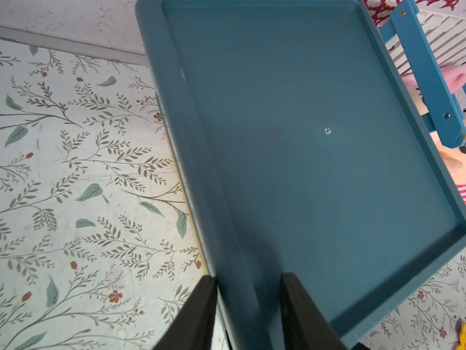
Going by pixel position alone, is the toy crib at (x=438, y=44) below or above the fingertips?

Above.

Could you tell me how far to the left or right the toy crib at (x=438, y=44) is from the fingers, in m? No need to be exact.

Right: 0.28m.

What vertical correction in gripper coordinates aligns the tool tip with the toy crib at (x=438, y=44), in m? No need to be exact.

Up: 0.12m.

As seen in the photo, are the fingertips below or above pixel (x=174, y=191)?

Below.

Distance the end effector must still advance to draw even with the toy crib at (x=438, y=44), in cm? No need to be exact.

29cm.

